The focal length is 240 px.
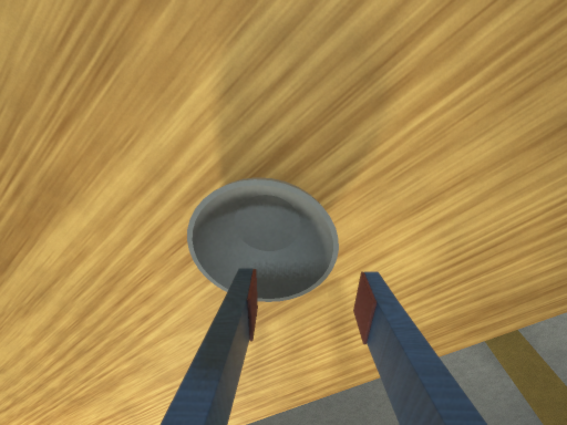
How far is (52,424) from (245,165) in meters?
0.51

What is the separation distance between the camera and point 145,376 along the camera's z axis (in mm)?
279

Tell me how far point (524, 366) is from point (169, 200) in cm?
201.4

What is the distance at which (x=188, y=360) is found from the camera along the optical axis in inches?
10.15

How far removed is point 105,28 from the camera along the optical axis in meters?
0.12

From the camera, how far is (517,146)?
0.14m

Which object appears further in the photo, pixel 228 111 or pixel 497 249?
pixel 497 249

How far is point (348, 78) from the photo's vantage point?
0.405 feet

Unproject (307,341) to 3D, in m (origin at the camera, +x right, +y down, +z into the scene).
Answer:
(0.023, 0.123, 0.232)

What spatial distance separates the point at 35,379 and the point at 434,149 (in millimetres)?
477

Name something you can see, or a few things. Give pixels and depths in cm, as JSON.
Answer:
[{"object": "bowl", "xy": [264, 237], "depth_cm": 17.0}]

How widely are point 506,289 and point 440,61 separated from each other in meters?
0.18

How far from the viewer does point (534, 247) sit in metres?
0.17

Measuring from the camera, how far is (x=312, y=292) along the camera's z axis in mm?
200

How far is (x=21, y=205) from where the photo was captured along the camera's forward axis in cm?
17.1

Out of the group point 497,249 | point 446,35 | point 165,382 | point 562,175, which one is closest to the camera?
point 446,35

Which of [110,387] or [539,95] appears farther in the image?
[110,387]

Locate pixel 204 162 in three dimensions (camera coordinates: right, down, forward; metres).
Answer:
(-0.048, -0.031, 0.149)
